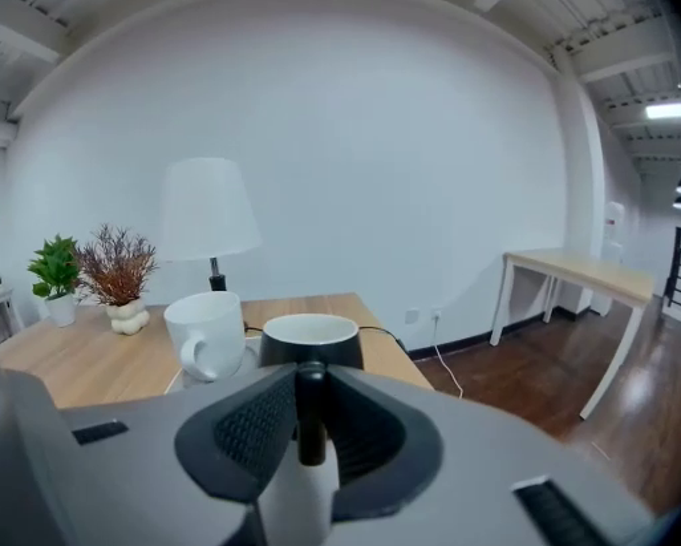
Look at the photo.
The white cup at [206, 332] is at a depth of 145mm.
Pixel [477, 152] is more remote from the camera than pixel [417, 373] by 742mm.
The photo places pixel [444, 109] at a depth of 943mm.
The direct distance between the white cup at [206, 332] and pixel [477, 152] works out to 1562mm.
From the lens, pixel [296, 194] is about 931mm away.
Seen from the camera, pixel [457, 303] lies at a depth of 1284mm.
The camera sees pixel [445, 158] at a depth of 1022mm.
